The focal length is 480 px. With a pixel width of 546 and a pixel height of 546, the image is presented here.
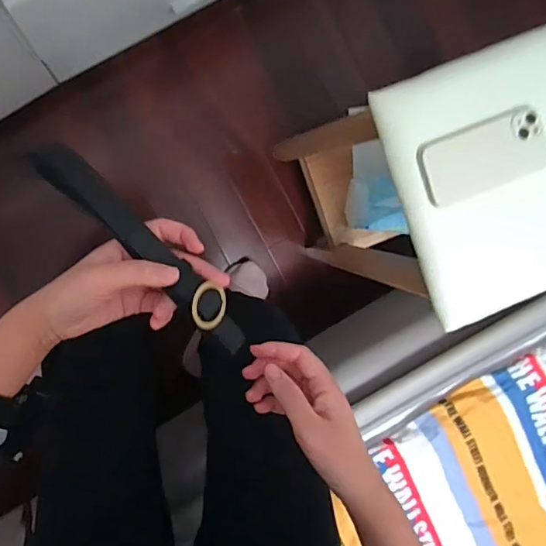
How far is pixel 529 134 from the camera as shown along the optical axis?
620 millimetres

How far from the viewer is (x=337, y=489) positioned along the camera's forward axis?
1.410ft

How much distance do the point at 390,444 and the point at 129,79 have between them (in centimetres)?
85.2

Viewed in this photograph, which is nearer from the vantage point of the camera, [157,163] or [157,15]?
[157,15]

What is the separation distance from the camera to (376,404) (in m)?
0.817

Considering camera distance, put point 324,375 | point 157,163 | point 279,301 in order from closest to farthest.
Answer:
point 324,375 < point 157,163 < point 279,301

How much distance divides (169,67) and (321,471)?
0.867 meters

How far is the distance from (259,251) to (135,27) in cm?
54.0

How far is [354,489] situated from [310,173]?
26.88 inches

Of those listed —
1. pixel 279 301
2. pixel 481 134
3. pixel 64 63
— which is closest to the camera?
pixel 481 134

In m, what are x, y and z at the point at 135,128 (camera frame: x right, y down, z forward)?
(-0.311, -0.326, 1.027)

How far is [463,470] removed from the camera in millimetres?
792

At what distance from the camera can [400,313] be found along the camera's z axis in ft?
3.108

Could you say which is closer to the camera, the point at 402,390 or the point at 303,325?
the point at 402,390

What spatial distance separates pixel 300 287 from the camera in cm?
115.0

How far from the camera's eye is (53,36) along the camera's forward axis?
75.1cm

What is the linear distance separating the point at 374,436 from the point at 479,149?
0.435 m

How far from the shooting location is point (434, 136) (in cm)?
58.1

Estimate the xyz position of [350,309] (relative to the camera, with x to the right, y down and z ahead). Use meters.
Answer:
(0.153, 0.072, 1.093)

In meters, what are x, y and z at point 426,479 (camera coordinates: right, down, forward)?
(0.209, 0.292, 0.771)

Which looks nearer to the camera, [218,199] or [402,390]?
[402,390]

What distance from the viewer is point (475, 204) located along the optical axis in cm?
62.0

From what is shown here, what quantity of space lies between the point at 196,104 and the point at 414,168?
1.949ft
